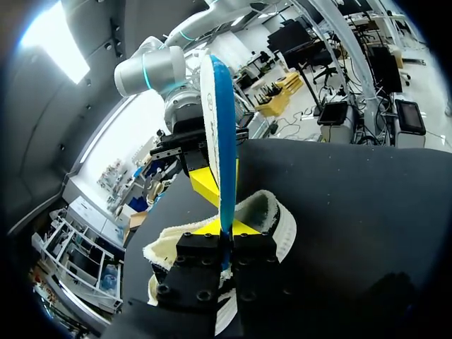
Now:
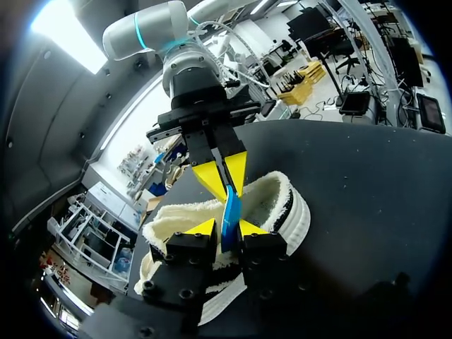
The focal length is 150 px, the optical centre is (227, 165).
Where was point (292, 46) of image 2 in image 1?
[270, 57]
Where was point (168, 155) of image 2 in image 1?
[147, 169]
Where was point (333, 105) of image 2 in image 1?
[311, 115]
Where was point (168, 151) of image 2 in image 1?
[147, 165]
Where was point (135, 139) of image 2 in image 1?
[114, 152]
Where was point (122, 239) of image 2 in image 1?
[106, 255]
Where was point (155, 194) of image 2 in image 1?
[136, 209]
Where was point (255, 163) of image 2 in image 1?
[243, 183]
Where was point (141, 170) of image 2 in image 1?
[121, 184]
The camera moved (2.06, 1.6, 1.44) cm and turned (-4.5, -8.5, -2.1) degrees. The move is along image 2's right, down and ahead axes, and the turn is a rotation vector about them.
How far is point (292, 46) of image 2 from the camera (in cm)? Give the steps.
Same point in image 1: (270, 57)
Lens distortion: too large to triangulate
Depth ≈ 421.2 cm
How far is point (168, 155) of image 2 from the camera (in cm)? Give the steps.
Same point in image 1: (147, 169)
Lens distortion: too large to triangulate
Depth ≈ 413.8 cm
